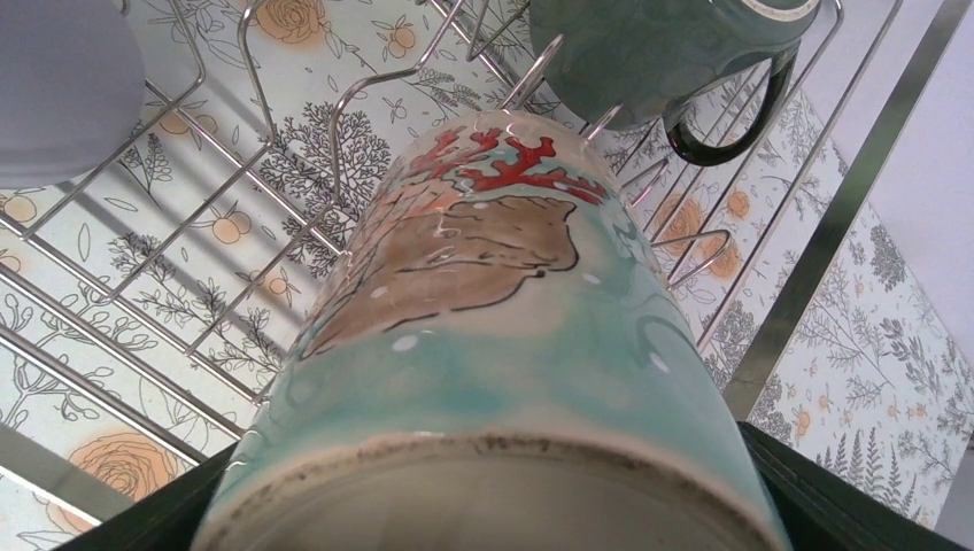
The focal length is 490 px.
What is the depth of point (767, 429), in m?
0.335
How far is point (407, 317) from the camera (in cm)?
6.1
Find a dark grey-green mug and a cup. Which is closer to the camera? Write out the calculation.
Dark grey-green mug: at (650, 51), depth ≈ 18.7 cm
Cup: at (495, 416), depth ≈ 4.8 cm
Compare the depths: 4.8 < 18.7
Closer to the camera: cup
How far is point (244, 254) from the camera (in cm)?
20.5
